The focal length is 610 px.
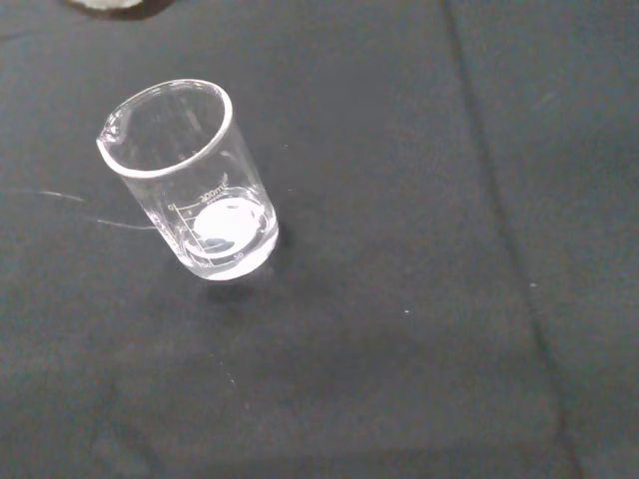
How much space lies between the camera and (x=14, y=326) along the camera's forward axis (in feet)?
1.228

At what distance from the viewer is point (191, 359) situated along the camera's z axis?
1.097 ft

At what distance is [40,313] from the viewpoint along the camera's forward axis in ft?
1.233

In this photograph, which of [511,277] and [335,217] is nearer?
[511,277]

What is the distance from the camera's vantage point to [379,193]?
0.376 metres

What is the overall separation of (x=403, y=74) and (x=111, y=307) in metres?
0.253

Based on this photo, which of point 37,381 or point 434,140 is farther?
point 434,140

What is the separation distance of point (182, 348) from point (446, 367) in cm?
14.4

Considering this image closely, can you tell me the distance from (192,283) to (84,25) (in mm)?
331

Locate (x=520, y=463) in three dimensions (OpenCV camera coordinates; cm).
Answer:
(8.7, 9.8, 26.9)

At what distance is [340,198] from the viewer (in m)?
0.380

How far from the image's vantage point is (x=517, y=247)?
13.12 inches

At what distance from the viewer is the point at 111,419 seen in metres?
0.323

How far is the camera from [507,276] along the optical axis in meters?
0.324

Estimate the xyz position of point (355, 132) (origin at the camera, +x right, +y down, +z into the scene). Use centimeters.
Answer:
(2.3, -7.3, 41.1)

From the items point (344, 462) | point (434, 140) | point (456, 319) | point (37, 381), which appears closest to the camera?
point (344, 462)

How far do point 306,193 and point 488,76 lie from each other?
15.0 cm

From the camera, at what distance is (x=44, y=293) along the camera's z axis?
385mm

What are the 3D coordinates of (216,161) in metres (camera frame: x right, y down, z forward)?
(-0.053, -0.039, 0.303)

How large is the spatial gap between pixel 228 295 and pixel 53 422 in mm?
113

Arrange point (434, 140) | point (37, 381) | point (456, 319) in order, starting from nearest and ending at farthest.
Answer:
point (456, 319) → point (37, 381) → point (434, 140)

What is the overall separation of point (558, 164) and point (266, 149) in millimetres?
188

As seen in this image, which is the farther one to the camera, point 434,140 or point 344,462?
point 434,140
